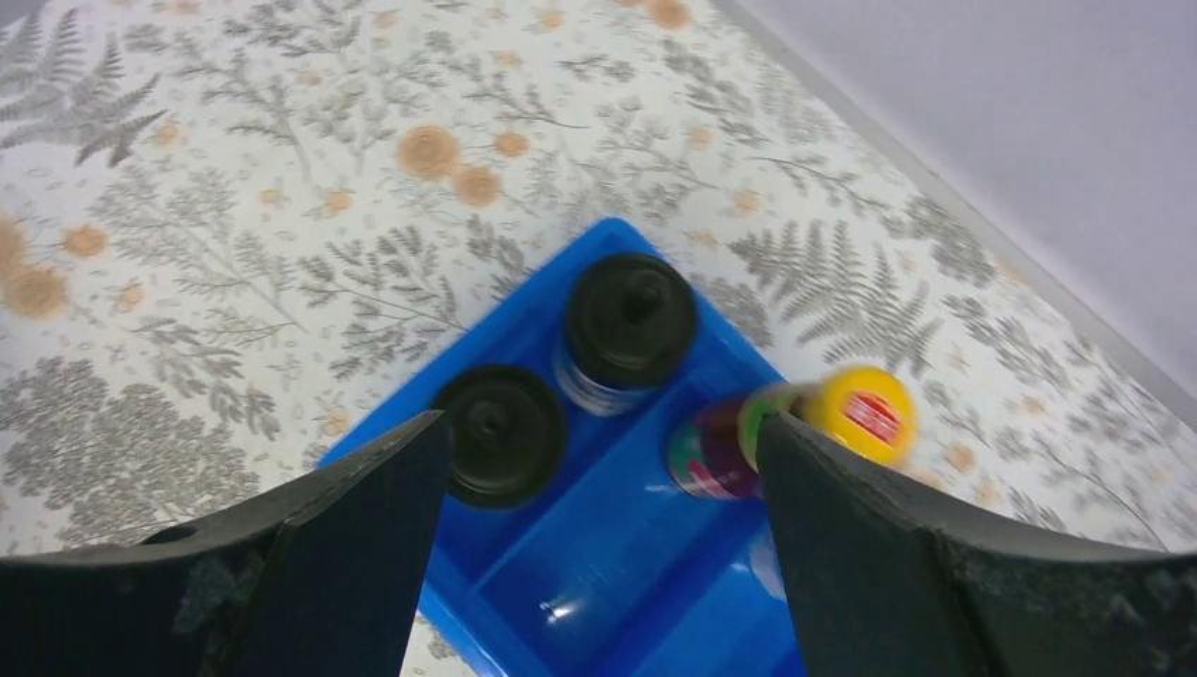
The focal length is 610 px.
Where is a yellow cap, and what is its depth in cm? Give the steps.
Location: (858, 408)
Edges: (824, 383), (913, 438)
Size in pixels = √((913 - 824)² + (438 - 383)²) = 105 px
Physical size ≈ 3.2 cm
Depth = focal length × physical size / size in pixels = 610 × 3.2 / 105 = 18.6 cm
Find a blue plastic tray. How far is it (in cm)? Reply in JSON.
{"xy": [592, 581], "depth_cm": 35.3}
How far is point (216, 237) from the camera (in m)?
0.376
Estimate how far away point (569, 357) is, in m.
0.289
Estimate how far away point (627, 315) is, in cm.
26.8
